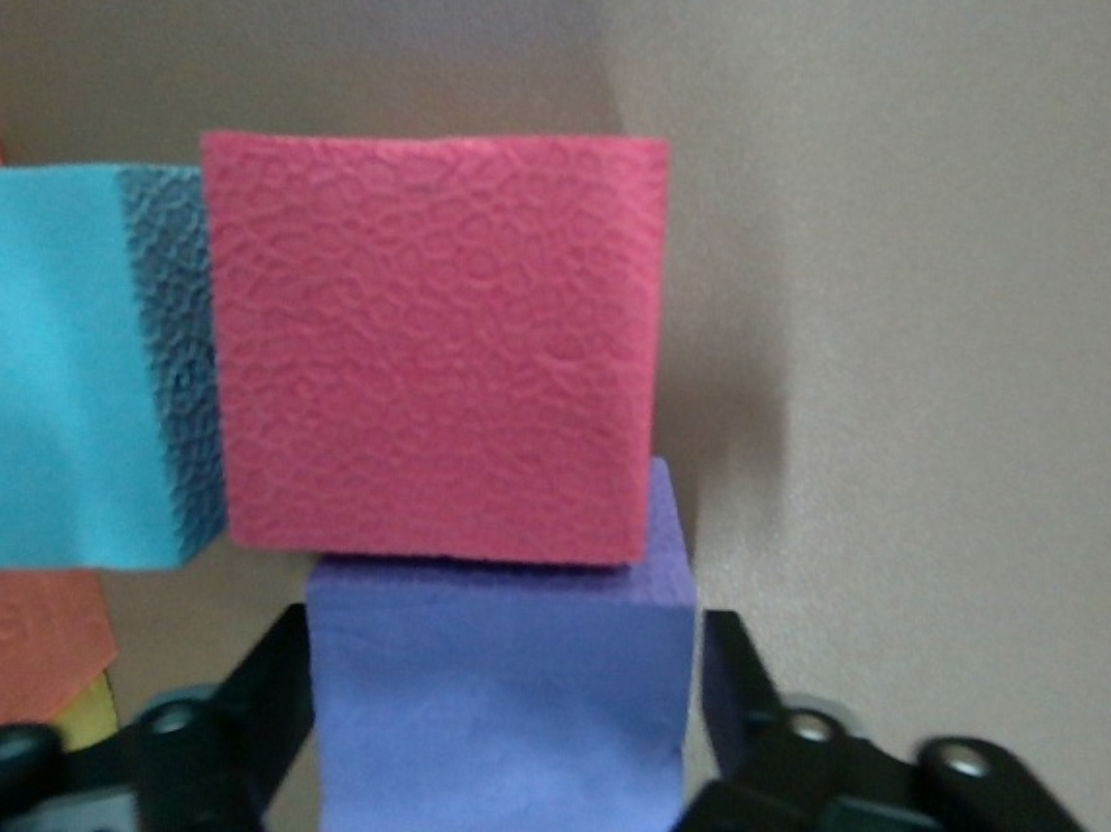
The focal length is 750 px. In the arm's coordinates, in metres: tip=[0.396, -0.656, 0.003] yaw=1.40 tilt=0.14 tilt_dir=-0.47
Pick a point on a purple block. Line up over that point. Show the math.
Purple block: pixel (498, 678)
Where the gripper would land: (514, 659)
Error right in the picture ≈ 0.003 m
Error up in the picture ≈ 0.026 m (as if seen from straight overhead; perspective puts the point's pixel below the landing spot)
Picture right, in the arm's axes = (cos(yaw), sin(yaw)) = (cos(1.40), sin(1.40)) = (0.170, 0.985)
Picture up, in the arm's axes = (-sin(yaw), cos(yaw)) = (-0.985, 0.170)
Move = error right × picture right + error up × picture up = 0.003 × (0.170, 0.985) + 0.026 × (-0.985, 0.170) = (-0.025, 0.007) m
Goal = tip + move = (0.396, -0.656) + (-0.025, 0.007) = (0.371, -0.649) m
Distance to move = √((-0.025)² + 0.007²) = 0.026 m
Lined up before the move (within 0.02 m)? 0.026 ≥ 0.02, so no
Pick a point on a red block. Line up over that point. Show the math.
Red block: pixel (430, 349)
Where the gripper would land: (514, 659)
Error right in the picture ≈ -0.003 m
Error up in the picture ≈ 0.079 m
Picture right, in the arm's axes = (cos(yaw), sin(yaw)) = (cos(1.40), sin(1.40)) = (0.170, 0.985)
Picture up, in the arm's axes = (-sin(yaw), cos(yaw)) = (-0.985, 0.170)
Move = error right × picture right + error up × picture up = -0.003 × (0.170, 0.985) + 0.079 × (-0.985, 0.170) = (-0.078, 0.010) m
Goal = tip + move = (0.396, -0.656) + (-0.078, 0.010) = (0.318, -0.646) m
Distance to move = √((-0.078)² + 0.010²) = 0.079 m
Lined up before the move (within 0.02 m)? 0.079 ≥ 0.02, so no
